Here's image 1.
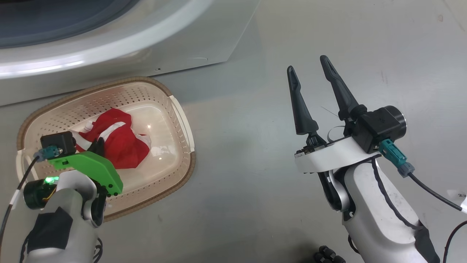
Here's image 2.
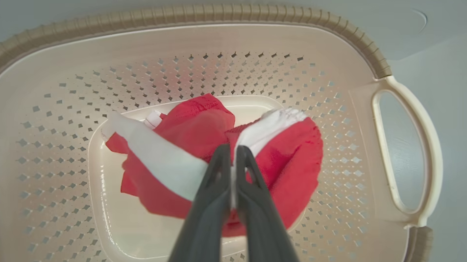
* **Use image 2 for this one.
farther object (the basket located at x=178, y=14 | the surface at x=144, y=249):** The surface at x=144, y=249
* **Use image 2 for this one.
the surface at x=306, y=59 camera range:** 19.6 cm
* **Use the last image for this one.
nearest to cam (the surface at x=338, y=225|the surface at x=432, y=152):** The surface at x=432, y=152
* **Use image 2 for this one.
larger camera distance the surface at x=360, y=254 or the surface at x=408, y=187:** The surface at x=408, y=187
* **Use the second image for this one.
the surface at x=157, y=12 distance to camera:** 14.7 cm
